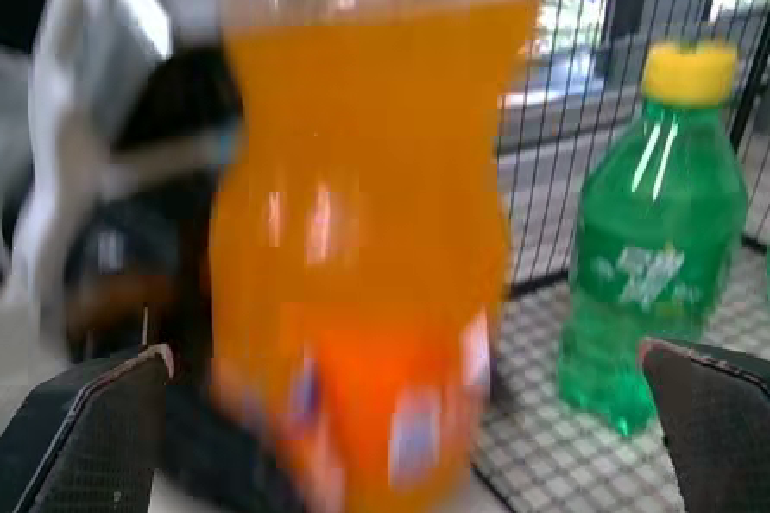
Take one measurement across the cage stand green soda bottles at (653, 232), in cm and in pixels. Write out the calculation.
True size ≈ 15.8 cm
Edge pixels: (595, 414), (715, 44)
Apparent size = sqrt((715 - 595)^2 + (414 - 44)^2) = 389 px
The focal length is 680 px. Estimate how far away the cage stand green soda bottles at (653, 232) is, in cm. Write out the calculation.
Distance = focal length * true size / apparent size = 680 * 15.8 / 389 = 27.6 cm
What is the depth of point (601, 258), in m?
0.266
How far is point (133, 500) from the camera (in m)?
0.084
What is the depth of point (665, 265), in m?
0.254
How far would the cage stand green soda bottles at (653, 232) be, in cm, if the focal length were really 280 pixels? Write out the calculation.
Distance = focal length * true size / apparent size = 280 * 15.8 / 389 = 11.4 cm
